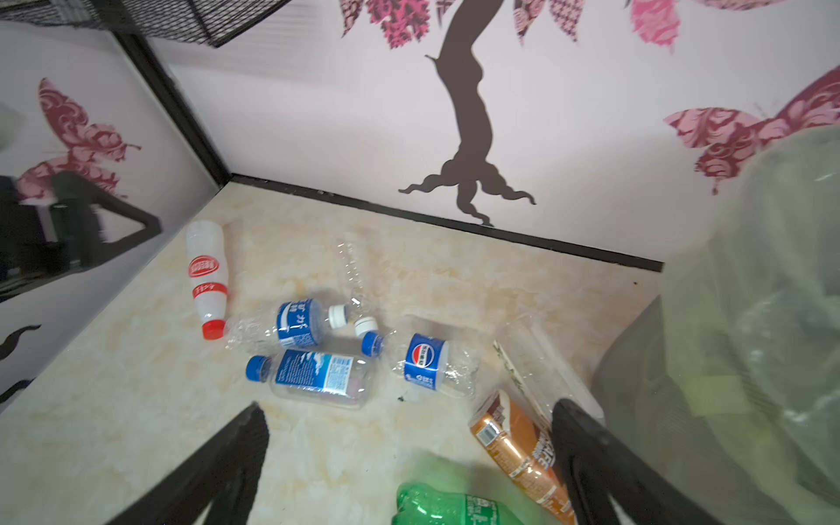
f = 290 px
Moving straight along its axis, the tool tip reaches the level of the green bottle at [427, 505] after 8.6cm.
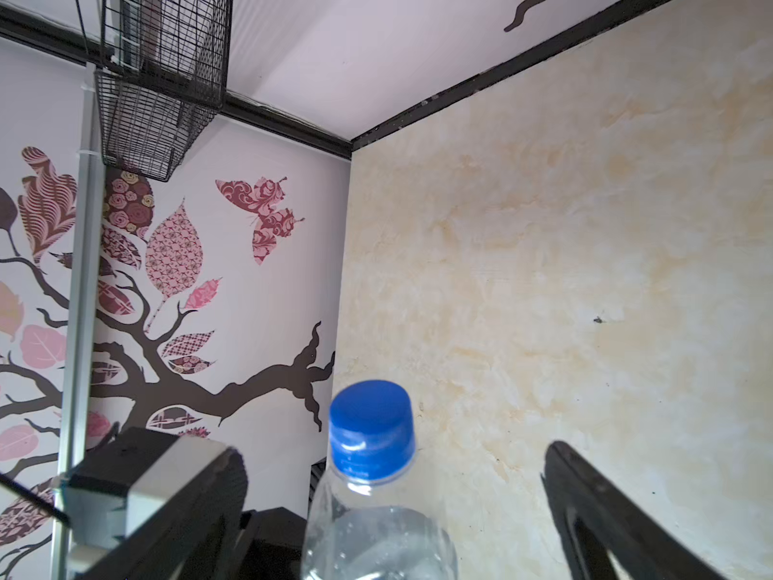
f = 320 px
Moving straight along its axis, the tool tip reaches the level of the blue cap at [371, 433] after 0.9cm.
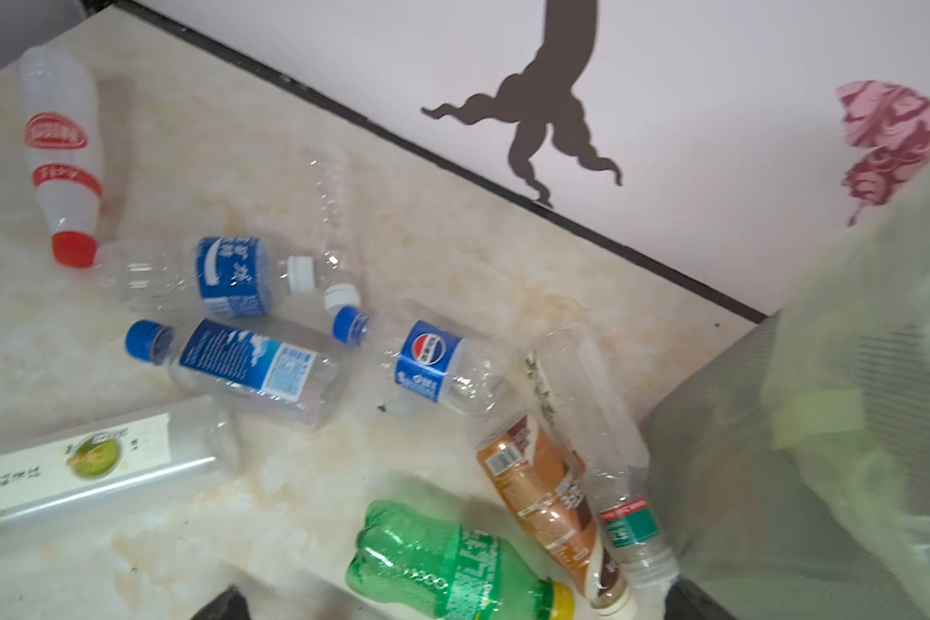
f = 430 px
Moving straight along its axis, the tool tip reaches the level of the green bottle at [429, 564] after 13.9cm.
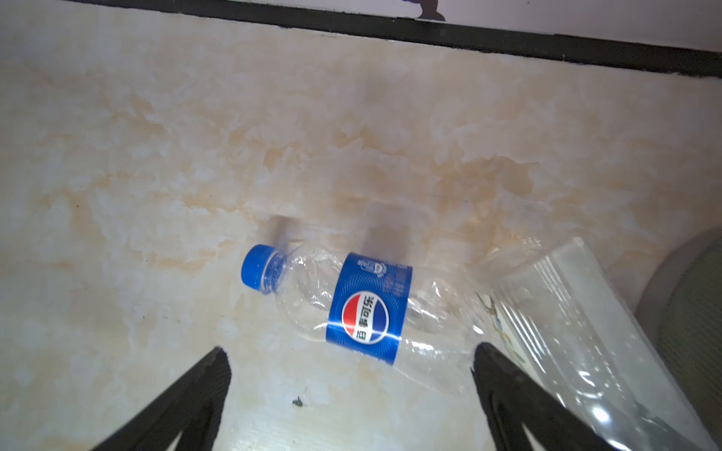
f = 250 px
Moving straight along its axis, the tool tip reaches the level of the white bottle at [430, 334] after 7.0cm.
